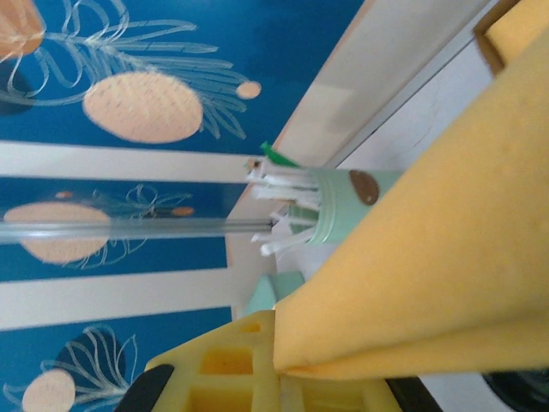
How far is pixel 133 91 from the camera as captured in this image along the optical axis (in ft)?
1.521

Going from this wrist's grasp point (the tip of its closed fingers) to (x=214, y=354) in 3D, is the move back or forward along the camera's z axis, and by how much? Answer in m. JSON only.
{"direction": "back", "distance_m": 0.023}

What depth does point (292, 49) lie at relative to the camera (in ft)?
1.407

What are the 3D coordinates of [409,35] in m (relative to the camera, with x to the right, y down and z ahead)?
(0.176, -0.219, 0.430)

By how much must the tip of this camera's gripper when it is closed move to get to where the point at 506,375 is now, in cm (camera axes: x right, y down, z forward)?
(22.3, 12.9, 22.7)

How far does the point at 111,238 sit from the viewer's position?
2.980 ft

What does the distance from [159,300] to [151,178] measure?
14.59 inches

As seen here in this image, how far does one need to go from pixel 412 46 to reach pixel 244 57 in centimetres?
22.6

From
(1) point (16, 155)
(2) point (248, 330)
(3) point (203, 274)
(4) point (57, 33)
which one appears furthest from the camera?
(3) point (203, 274)

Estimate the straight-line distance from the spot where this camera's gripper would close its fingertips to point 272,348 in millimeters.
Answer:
24

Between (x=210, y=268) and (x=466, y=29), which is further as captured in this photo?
(x=210, y=268)

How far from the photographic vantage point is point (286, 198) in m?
0.446

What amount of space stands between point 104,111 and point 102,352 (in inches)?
24.44

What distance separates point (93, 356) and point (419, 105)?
88.7cm

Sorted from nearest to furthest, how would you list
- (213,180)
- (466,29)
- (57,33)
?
(57,33) → (466,29) → (213,180)

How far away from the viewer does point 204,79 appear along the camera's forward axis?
46.0 cm

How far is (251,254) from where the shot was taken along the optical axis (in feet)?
3.407

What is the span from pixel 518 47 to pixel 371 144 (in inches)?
10.98

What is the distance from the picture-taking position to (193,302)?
932mm

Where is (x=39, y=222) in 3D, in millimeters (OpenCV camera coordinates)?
(-586, 42, 840)

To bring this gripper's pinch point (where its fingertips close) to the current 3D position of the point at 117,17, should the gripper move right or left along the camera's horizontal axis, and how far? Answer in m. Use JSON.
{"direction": "left", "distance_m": 0.167}

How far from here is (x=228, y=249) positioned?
1.020 metres

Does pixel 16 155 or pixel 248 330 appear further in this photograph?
pixel 16 155

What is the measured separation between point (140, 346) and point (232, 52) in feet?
2.474

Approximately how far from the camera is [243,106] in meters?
0.525

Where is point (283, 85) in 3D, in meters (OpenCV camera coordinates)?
(0.016, -0.176, 0.491)

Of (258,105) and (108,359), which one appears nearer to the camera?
(258,105)
